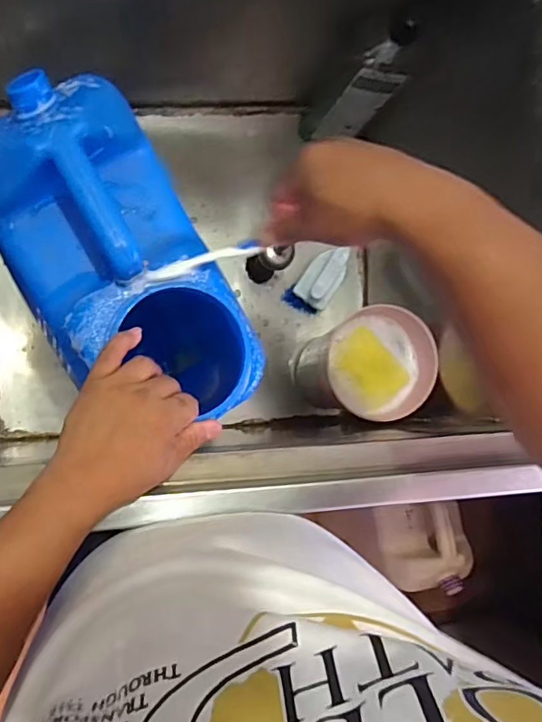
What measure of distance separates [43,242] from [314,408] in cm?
53.2

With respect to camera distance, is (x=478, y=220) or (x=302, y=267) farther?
(x=302, y=267)

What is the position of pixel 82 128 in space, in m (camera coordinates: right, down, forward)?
(-0.152, -0.176, 0.402)

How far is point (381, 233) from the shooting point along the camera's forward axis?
1.201ft

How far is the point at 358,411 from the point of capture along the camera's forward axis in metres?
0.719

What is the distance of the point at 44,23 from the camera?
0.759m

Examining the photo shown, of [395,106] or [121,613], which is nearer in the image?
[121,613]

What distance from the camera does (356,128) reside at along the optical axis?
85.8 cm

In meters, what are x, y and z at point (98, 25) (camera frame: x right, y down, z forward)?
(-0.263, -0.477, 0.773)

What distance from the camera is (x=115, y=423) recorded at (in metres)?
0.355

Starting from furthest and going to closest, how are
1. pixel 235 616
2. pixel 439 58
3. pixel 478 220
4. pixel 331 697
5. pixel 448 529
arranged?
1. pixel 448 529
2. pixel 439 58
3. pixel 478 220
4. pixel 235 616
5. pixel 331 697

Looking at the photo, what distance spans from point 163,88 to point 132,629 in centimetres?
80.7

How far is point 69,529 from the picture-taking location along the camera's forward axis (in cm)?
32.4

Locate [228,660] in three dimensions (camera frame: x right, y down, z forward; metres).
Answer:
(-0.025, 0.158, 0.256)

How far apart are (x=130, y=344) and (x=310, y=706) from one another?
0.269 metres

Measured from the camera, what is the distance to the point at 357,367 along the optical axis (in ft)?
2.403

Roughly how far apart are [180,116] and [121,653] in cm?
80.6

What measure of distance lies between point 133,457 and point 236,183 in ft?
1.940

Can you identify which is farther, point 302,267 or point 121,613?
point 302,267

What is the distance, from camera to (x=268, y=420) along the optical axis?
844 mm

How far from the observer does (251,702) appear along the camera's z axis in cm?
23.6

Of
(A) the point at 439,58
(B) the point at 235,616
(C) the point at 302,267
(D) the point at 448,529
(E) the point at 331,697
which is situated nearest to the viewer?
(E) the point at 331,697

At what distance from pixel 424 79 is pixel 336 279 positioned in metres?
0.263
